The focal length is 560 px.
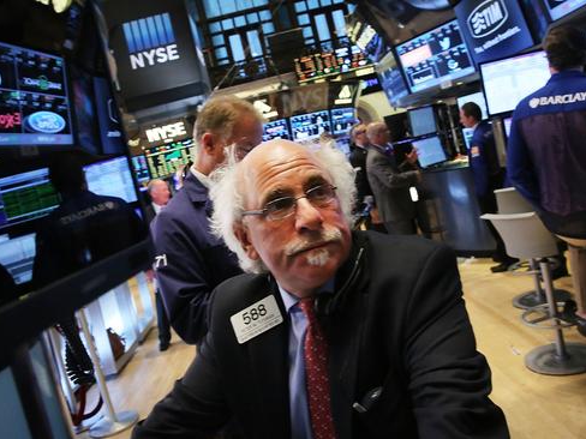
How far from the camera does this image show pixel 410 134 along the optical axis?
887cm

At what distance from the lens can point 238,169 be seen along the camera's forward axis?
1.49 meters

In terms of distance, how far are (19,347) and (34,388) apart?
0.10 meters

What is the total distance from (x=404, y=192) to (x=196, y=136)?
4.98m

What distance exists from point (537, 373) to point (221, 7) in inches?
842

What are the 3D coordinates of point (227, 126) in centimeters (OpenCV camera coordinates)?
(-25, -35, 213)

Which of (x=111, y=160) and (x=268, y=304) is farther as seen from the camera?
(x=268, y=304)

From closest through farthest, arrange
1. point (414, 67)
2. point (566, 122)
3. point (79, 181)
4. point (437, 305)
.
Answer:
point (79, 181), point (437, 305), point (566, 122), point (414, 67)

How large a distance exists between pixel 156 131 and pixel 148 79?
6116mm

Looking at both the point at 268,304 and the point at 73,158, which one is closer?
the point at 73,158

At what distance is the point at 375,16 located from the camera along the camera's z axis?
28.3ft

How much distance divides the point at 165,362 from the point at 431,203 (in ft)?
13.2

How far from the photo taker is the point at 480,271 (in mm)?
6292

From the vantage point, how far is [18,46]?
877 mm

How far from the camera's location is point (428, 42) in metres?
7.01

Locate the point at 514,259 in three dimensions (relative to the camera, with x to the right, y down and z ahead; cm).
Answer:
(246, 45, 627)

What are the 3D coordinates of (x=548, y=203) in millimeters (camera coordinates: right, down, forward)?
(1438, -91, 3188)

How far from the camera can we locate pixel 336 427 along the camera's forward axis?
1233 millimetres

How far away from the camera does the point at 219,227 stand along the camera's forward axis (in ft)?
5.59

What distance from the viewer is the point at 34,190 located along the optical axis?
84 centimetres

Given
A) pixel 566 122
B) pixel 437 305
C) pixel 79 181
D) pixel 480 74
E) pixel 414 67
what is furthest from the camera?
pixel 414 67

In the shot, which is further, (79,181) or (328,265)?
(328,265)

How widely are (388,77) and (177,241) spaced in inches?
339
